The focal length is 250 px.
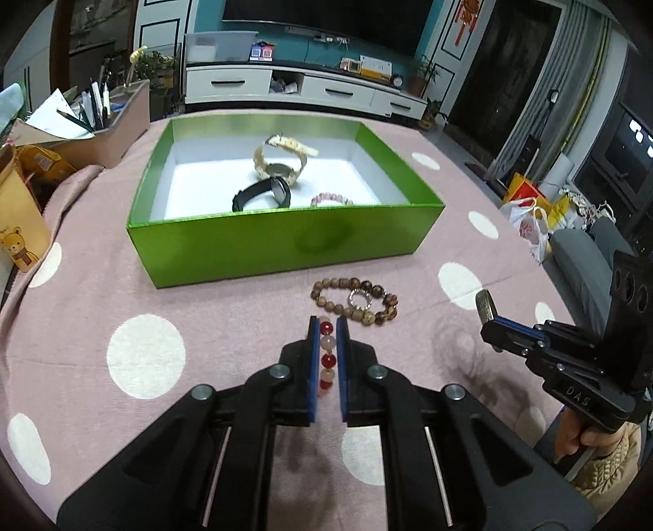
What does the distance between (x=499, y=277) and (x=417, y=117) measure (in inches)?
89.51

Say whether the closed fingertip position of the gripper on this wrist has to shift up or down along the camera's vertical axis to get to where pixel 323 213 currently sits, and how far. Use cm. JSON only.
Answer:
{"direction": "up", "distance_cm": 6.8}

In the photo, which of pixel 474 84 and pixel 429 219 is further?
pixel 474 84

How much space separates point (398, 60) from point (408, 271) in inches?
96.03

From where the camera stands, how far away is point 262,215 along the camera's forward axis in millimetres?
163

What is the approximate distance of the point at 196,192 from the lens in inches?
10.36

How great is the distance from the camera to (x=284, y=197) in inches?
10.02

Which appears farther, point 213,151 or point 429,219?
point 213,151

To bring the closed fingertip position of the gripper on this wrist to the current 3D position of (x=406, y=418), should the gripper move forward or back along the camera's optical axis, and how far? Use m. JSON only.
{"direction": "back", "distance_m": 0.074}

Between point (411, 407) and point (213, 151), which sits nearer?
point (411, 407)

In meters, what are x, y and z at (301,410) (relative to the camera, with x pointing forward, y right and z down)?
(0.066, -0.008, 0.046)

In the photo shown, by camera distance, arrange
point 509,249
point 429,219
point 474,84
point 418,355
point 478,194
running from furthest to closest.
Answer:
point 474,84, point 478,194, point 509,249, point 429,219, point 418,355

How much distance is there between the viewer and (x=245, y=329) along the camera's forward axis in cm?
18.2

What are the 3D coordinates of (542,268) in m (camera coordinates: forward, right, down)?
(0.364, 0.433, 0.020)

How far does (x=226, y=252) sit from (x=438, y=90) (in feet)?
9.46

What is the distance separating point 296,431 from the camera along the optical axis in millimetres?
142

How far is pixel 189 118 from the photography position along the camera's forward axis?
246 mm

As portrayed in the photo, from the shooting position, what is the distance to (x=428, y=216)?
0.23m

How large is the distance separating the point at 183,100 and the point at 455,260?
194.7 centimetres

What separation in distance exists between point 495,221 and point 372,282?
0.35 meters

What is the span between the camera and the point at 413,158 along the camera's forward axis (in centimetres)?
48.5

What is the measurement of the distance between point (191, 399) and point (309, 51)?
227.0cm

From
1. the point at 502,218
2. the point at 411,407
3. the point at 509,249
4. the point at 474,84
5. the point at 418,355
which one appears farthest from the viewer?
the point at 474,84

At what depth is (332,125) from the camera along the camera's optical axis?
1.080ft

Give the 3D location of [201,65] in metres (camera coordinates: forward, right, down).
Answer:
(1.123, -0.819, -1.269)

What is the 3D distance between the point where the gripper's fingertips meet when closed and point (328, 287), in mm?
95

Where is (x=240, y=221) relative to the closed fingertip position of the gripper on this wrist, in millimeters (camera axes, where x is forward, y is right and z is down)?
(30, -57, -60)
